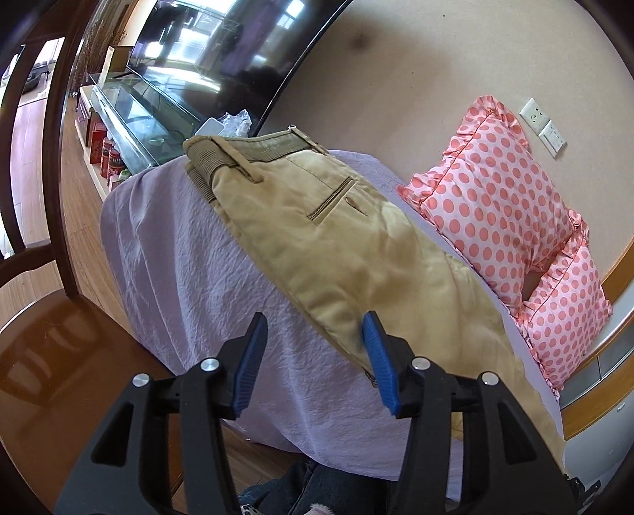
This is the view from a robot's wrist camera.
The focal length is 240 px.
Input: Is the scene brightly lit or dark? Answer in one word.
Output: Bright
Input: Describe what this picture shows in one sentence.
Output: Two black gripper jaws with blue pads reach toward tan trousers laid on a lilac cloth, with pink polka-dot cushions, a wooden chair and a large dark screen nearby.
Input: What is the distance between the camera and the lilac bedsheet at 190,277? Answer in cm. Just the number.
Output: 17.2
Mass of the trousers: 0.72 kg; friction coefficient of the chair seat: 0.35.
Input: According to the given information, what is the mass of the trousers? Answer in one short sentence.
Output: The trousers have a mass of 0.72 kg.
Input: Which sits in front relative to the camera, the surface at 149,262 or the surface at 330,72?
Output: surface at 149,262
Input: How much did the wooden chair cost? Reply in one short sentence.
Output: The photo can't tell me the chair's price.
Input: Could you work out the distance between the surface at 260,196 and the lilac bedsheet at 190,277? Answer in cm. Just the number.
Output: 8.9
